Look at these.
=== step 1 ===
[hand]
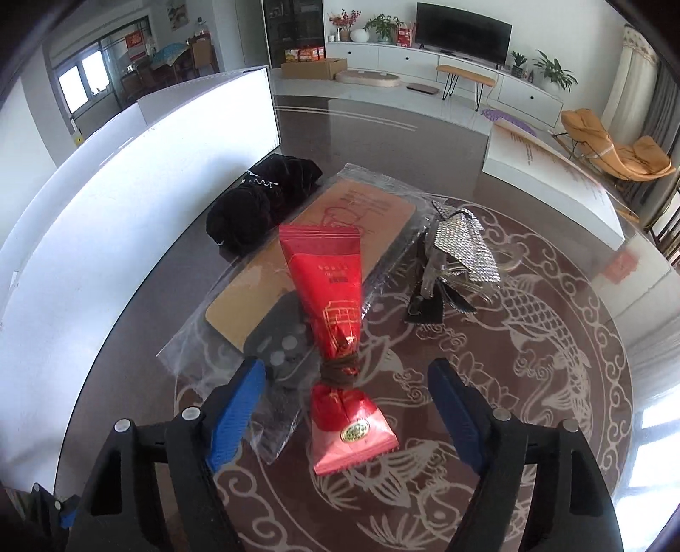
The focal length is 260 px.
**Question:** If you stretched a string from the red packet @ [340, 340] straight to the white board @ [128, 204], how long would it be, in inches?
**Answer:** Estimated: 6.8 inches.

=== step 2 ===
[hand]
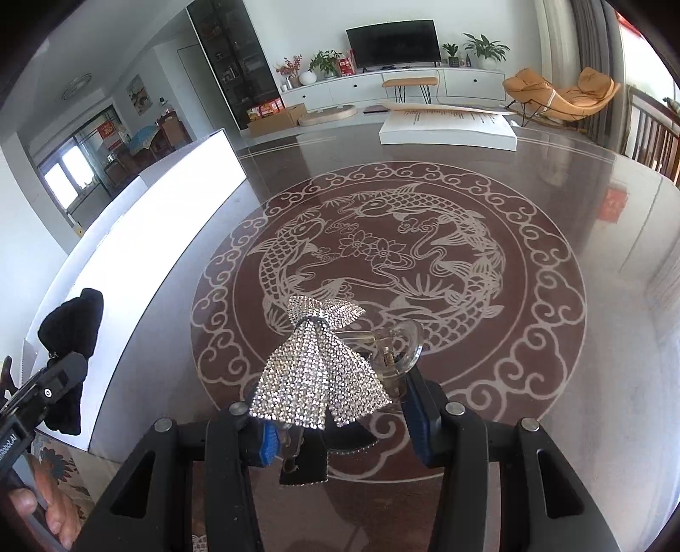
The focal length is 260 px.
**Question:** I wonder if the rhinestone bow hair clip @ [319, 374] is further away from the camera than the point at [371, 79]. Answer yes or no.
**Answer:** No

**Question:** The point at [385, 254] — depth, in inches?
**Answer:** It's roughly 8.1 inches from the lens.

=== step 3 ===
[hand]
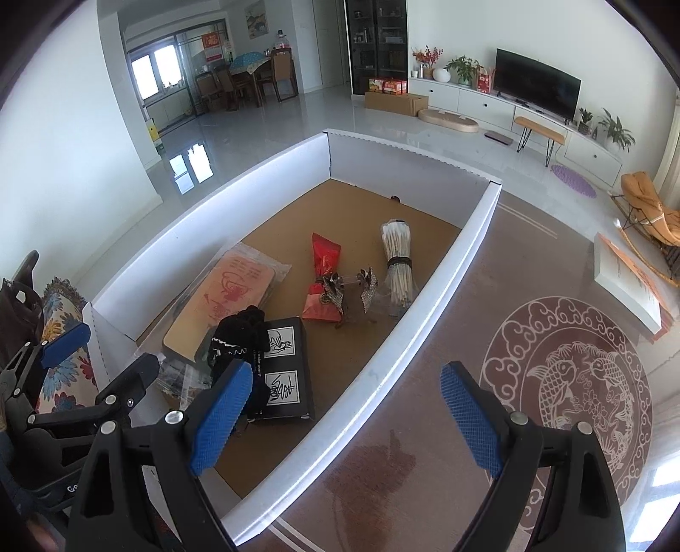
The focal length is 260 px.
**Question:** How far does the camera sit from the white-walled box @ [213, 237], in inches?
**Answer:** 12.9 inches from the camera.

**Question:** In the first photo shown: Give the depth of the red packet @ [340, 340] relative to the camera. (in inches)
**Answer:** 4.3 inches, roughly.

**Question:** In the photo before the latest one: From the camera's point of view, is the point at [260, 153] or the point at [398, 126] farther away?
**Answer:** The point at [260, 153] is farther.

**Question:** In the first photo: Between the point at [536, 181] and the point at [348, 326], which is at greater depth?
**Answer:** My answer is the point at [536, 181].

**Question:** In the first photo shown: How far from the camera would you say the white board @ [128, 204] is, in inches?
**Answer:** I'd estimate 5.1 inches.

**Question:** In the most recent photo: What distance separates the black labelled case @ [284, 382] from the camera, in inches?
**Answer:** Somewhere near 8.4 inches.

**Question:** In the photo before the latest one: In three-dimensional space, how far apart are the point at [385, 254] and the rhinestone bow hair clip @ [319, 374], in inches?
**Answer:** Just about 5.5 inches.

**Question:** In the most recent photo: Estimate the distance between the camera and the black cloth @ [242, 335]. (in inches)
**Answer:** Estimated at 8.1 inches.

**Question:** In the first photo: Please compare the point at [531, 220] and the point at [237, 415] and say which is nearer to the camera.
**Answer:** The closer one is the point at [237, 415].

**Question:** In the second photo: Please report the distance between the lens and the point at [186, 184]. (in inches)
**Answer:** 11.3 inches, roughly.

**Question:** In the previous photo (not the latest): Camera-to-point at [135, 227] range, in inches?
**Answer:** That's 8.9 inches.

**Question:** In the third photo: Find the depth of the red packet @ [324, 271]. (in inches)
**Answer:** 11.7 inches or so.

